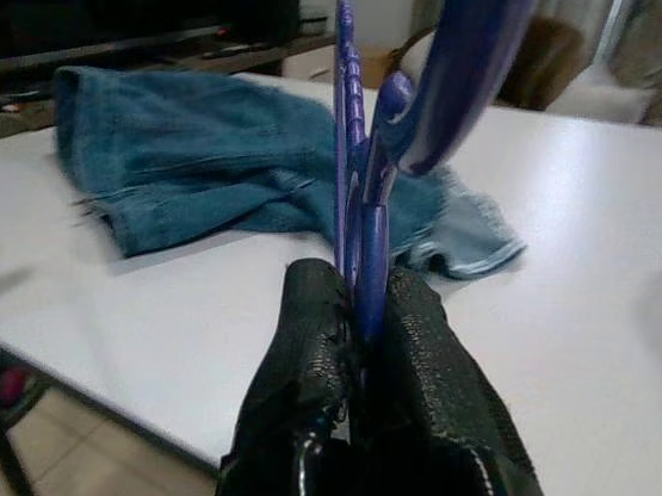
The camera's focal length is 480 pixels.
The spot at 44,380 sits 25.3 centimetres from the camera.
Taking depth into account, the spot at 44,380 and the spot at 193,459 are 10.4 centimetres apart.
Straight-line distance, the spot at 532,241 to the spot at 0,329: 37.3 centimetres.
From the viewpoint of this photo, the spot at 620,321 is 30.6 centimetres away.
Depth-wise, the spot at 532,241 exceeds the spot at 62,278 by 7.0 centimetres.
Between the spot at 193,459 and the spot at 0,329, the more distant from the lens is the spot at 0,329.
Straight-line distance, the spot at 620,321 to the spot at 122,206: 33.9 centimetres.
The z-distance from the camera to the spot at 122,206 is 33.9 centimetres.
